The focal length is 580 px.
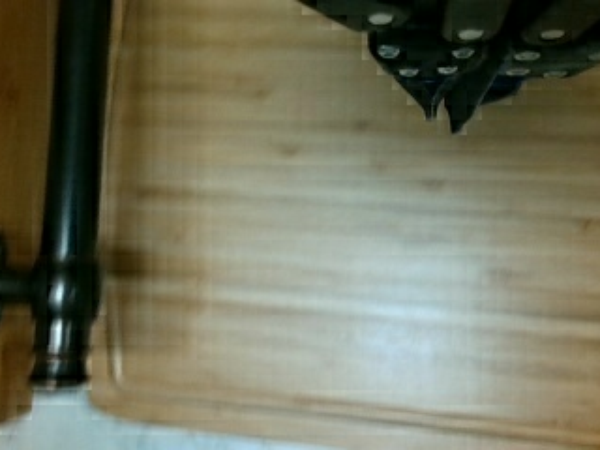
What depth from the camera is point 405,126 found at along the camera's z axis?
30.2cm

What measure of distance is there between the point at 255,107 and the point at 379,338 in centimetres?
14.0

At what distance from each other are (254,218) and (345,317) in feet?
0.237

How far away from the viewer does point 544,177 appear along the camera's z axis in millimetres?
288

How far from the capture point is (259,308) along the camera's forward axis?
31.1 centimetres

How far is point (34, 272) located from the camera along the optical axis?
249mm

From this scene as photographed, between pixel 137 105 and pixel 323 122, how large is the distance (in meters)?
0.105

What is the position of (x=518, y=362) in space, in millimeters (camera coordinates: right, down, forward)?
(110, 69, 286)

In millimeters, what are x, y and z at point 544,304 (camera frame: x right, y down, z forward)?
(123, 40, 285)

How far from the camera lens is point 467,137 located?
29.6cm

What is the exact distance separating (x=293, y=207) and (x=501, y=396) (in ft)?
0.472

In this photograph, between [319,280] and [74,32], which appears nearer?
[74,32]

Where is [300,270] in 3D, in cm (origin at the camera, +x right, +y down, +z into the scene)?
(0.1, 2.4, 30.8)

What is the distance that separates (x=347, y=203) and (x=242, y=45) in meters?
0.105

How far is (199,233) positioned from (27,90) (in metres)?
0.112

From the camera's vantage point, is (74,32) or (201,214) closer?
(74,32)

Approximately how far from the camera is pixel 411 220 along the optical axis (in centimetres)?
29.9

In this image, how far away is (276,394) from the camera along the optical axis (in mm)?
308

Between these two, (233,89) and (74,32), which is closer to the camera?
(74,32)

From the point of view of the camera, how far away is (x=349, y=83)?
308mm

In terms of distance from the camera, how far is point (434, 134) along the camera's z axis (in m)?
0.299
